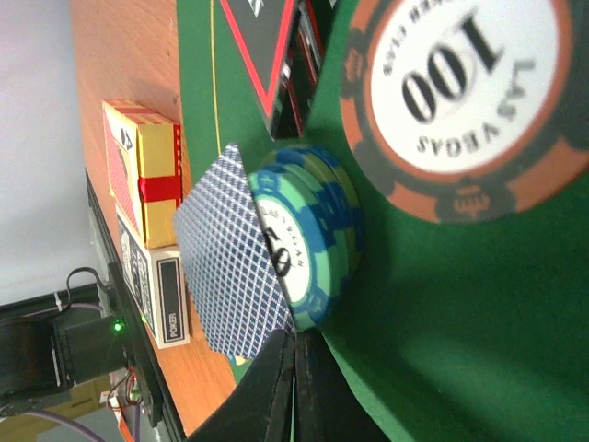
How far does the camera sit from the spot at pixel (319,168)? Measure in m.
Roughly 0.080 m from the viewpoint.
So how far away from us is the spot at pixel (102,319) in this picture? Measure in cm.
Roughly 40.5 cm.
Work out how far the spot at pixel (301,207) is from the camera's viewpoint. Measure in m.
The depth is 0.076 m.
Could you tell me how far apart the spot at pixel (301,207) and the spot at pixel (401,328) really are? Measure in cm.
approx 3.4 cm
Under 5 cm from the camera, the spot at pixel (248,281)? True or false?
False.
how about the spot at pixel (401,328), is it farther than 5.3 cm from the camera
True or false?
True.
